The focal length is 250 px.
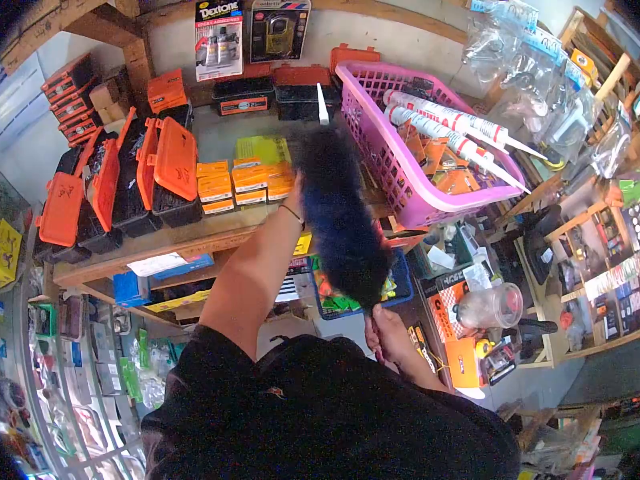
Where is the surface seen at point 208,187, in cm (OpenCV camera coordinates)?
(-16.5, -7.8, 33.2)

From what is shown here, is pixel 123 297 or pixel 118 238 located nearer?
pixel 118 238

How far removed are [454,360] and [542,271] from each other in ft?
5.02

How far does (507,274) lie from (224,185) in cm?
243.9

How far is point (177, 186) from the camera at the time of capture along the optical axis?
0.29 m

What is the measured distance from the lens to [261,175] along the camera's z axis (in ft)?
1.20

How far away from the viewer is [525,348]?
152.7cm

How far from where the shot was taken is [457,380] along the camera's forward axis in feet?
2.33

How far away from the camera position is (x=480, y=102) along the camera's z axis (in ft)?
2.28

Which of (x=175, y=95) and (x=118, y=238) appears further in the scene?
(x=175, y=95)

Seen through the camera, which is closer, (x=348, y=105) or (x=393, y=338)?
(x=393, y=338)

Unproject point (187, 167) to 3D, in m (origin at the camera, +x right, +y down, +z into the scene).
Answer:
(-0.202, -0.112, 0.324)

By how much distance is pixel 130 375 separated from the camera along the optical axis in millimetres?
603

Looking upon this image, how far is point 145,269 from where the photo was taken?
35.6cm

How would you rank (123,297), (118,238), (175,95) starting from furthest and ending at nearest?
1. (123,297)
2. (175,95)
3. (118,238)

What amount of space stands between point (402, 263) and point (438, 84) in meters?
0.62

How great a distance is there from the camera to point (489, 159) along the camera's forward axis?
0.38m

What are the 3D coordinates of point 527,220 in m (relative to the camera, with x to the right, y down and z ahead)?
(1.708, -0.171, 1.489)

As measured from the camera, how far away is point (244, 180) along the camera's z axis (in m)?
0.36

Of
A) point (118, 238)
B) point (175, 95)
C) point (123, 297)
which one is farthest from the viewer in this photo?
point (123, 297)

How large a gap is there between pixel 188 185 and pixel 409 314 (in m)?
1.00

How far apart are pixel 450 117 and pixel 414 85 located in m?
0.20

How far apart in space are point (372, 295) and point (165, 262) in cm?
36.3
